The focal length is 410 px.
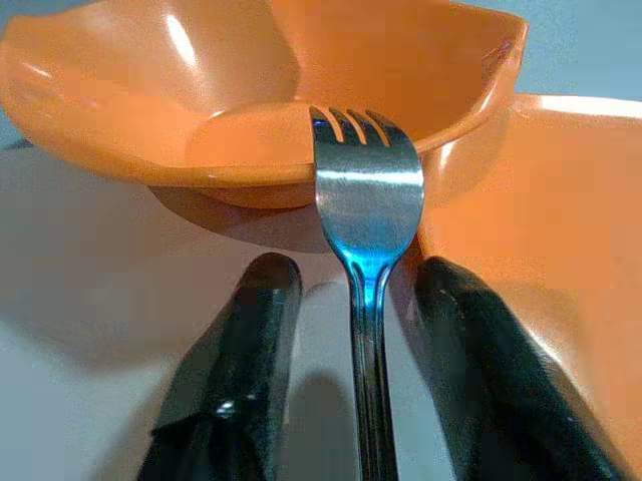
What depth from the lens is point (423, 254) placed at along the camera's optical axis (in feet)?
0.46

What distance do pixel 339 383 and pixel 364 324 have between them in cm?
3.0

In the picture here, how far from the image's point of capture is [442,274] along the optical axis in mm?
94

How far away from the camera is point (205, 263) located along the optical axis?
145mm

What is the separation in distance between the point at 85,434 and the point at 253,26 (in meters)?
0.20

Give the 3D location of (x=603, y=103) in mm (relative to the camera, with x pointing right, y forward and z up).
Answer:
(141, 208, 70)

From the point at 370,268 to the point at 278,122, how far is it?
13.2 centimetres

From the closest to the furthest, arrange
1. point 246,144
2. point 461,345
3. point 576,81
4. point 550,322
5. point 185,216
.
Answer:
point 461,345 < point 550,322 < point 185,216 < point 246,144 < point 576,81

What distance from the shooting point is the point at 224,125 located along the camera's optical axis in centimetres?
20.7

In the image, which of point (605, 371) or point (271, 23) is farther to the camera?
point (271, 23)

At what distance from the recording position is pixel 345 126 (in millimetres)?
120

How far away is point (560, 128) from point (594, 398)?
0.13 metres

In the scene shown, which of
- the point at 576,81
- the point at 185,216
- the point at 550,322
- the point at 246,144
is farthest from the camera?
the point at 576,81

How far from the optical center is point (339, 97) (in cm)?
21.2

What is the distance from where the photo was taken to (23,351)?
121 mm

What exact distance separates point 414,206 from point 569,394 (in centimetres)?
5.6

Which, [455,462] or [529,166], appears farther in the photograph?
[529,166]

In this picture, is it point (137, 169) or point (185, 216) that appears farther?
point (185, 216)

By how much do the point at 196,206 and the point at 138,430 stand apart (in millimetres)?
88

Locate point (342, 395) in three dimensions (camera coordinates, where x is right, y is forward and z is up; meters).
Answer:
(0.004, 0.111, -0.042)

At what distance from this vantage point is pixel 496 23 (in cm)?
16.4

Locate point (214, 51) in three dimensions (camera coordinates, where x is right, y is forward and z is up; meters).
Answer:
(-0.057, 0.208, 0.097)

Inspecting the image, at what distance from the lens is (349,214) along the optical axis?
0.341 ft
